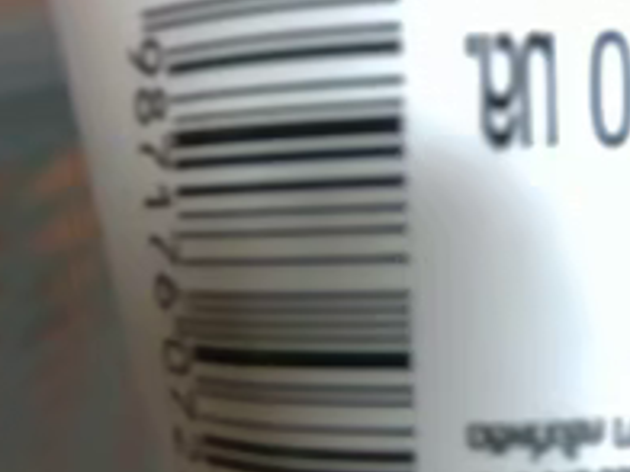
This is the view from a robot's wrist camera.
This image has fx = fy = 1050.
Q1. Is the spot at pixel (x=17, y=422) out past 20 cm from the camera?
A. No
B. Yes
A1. B.

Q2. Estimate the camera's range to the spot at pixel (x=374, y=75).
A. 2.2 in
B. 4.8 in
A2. A.

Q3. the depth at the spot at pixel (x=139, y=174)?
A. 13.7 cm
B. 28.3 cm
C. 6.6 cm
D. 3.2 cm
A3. C.

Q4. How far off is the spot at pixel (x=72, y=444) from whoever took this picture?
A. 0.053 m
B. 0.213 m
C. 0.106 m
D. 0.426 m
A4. D.

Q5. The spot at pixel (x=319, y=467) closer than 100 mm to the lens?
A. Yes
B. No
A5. A.

